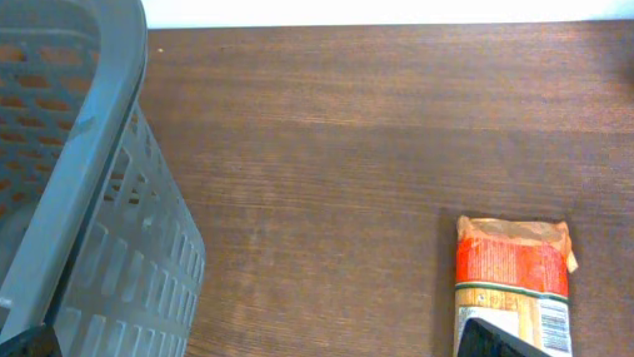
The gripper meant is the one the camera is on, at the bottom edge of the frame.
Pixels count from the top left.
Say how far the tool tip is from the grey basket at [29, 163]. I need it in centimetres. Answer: 37.2
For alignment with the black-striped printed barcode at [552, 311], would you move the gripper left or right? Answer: right
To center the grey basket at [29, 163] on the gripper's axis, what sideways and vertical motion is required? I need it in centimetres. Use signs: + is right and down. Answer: (-22.3, 6.6)
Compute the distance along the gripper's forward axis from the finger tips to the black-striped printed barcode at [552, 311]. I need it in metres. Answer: 0.176
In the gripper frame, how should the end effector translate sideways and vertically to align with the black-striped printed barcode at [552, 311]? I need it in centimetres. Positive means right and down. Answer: (22.8, 14.5)
